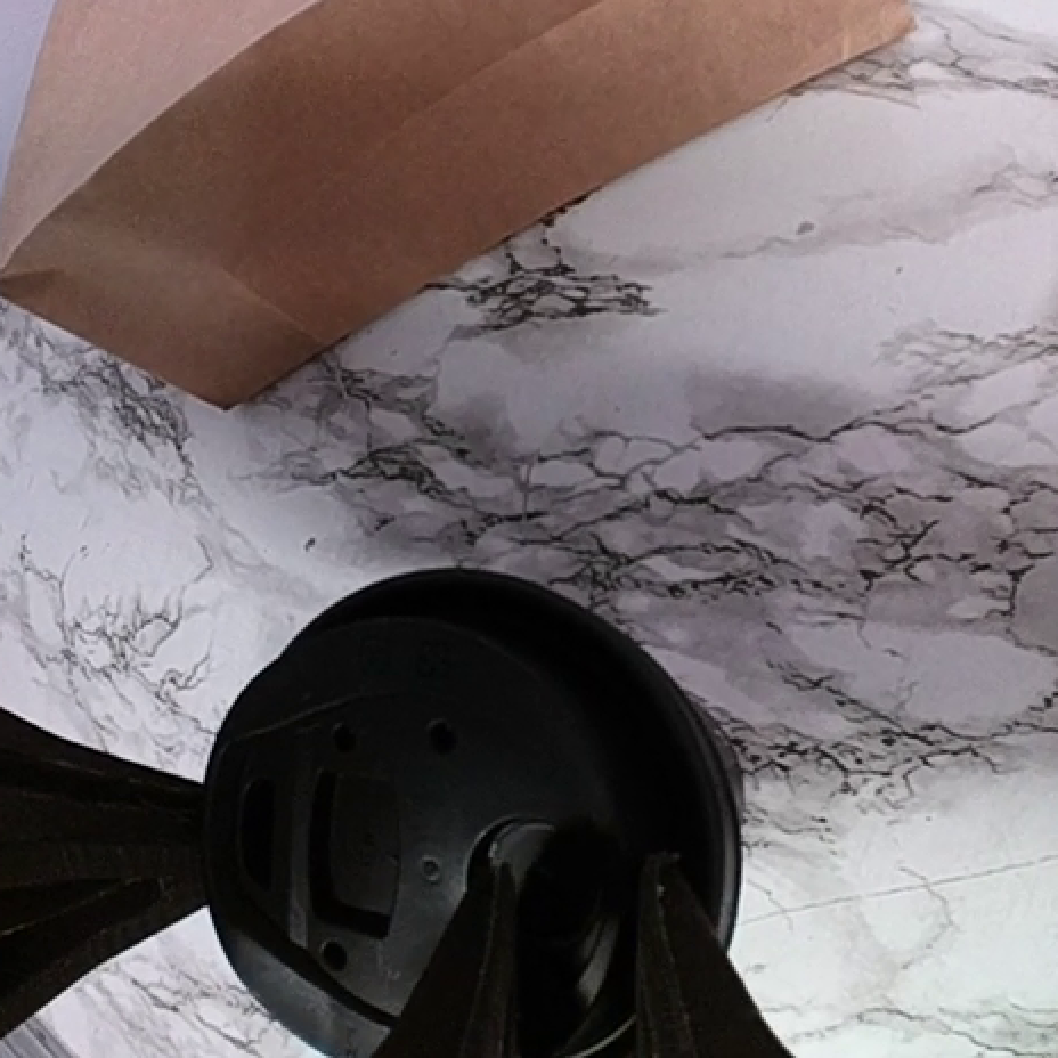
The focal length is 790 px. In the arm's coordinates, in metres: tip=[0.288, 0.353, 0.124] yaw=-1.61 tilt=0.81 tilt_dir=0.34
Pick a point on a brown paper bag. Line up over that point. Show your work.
Brown paper bag: pixel (263, 147)
Where the gripper would land: (575, 902)
Gap right in the image ≈ -0.102 m
Gap up in the image ≈ 0.179 m
Image right, in the arm's axes = (cos(yaw), sin(yaw)) = (cos(-1.61), sin(-1.61)) = (-0.039, -0.999)
Image up, in the arm's axes = (-sin(yaw), cos(yaw)) = (0.999, -0.039)
Move = gap right × image right + gap up × image up = -0.102 × (-0.039, -0.999) + 0.179 × (0.999, -0.039) = (0.183, 0.095) m
Target = tip + move = (0.288, 0.353) + (0.183, 0.095) = (0.471, 0.448) m
Length of the move = √(0.183² + 0.095²) = 0.206 m
Lined up before moving (within 0.02 m)? 0.206 ≥ 0.02, so no
